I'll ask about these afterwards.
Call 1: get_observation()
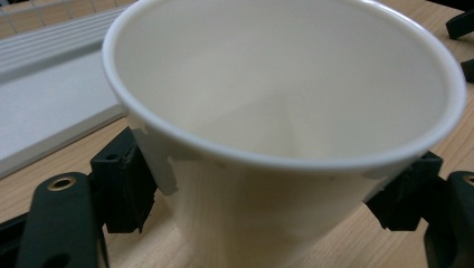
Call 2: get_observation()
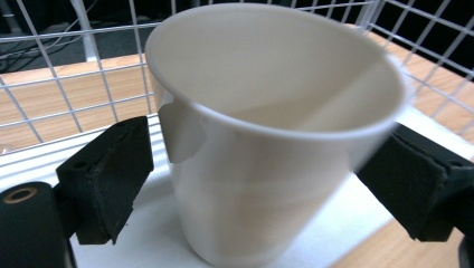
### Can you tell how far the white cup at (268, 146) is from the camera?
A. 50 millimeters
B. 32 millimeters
A

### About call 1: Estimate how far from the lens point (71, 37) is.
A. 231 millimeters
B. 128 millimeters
A

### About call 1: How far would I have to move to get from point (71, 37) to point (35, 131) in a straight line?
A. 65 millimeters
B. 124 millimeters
B

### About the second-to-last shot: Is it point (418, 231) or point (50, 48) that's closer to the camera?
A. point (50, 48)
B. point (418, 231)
B

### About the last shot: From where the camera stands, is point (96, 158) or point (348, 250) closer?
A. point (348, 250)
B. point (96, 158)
B

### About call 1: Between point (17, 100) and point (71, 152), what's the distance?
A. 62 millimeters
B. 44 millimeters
A

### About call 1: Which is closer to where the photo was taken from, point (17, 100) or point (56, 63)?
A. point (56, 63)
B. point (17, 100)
B

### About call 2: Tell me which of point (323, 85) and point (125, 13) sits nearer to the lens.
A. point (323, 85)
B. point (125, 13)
A

